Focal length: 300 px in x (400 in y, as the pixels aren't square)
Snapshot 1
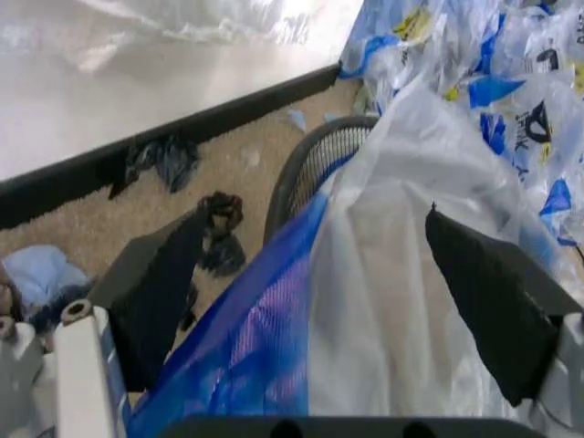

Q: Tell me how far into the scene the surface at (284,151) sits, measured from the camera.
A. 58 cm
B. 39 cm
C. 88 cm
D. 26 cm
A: A
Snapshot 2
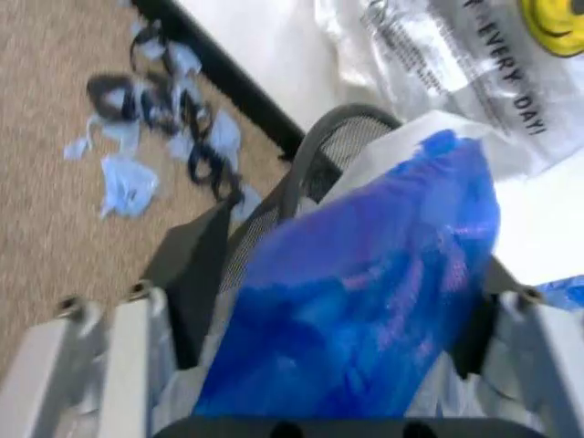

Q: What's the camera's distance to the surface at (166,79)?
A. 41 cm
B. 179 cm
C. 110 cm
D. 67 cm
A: A
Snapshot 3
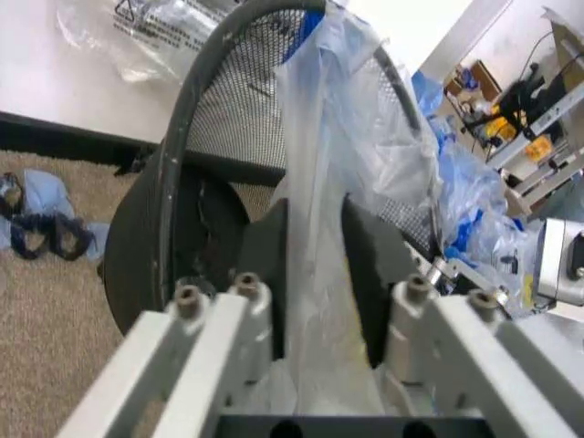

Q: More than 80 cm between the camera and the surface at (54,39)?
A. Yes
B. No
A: B
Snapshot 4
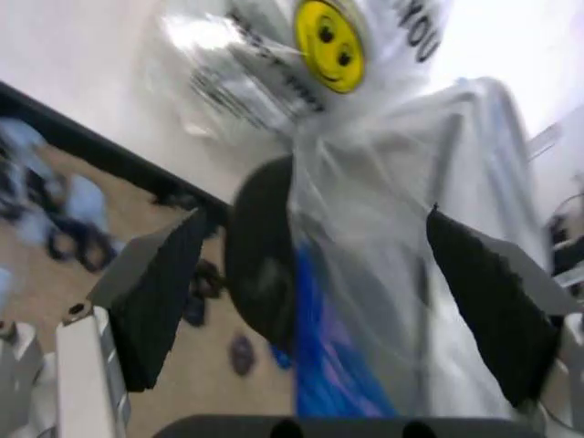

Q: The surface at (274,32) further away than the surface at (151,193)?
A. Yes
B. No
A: B
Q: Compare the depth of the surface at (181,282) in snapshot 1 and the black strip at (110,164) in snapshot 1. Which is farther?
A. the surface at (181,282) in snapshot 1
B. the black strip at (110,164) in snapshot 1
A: B
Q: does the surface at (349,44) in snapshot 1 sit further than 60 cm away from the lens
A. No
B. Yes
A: B
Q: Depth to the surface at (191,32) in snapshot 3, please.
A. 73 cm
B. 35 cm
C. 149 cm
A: B
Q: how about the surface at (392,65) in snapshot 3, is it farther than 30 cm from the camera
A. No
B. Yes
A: A
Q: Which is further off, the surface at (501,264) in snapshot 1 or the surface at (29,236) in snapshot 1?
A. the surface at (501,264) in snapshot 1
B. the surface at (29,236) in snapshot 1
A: B
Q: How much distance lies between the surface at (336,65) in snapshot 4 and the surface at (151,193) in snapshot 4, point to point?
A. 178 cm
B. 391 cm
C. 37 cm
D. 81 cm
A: C
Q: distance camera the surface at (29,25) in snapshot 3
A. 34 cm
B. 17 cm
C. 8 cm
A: A
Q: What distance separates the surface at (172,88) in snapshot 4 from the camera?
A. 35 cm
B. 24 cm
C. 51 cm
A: A
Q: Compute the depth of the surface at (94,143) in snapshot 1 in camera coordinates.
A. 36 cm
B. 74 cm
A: A
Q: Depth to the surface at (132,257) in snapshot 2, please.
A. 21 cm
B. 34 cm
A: B
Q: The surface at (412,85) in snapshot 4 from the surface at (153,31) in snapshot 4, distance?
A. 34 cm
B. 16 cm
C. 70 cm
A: A
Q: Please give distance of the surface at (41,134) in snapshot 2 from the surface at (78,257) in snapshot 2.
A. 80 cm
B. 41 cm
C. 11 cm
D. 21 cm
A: C
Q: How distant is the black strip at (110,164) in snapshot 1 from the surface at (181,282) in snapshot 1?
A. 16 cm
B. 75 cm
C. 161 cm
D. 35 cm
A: D
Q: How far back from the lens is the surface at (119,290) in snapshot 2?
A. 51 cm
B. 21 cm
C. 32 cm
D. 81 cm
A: C
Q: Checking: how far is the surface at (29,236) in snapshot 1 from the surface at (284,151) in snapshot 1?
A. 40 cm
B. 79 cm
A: A
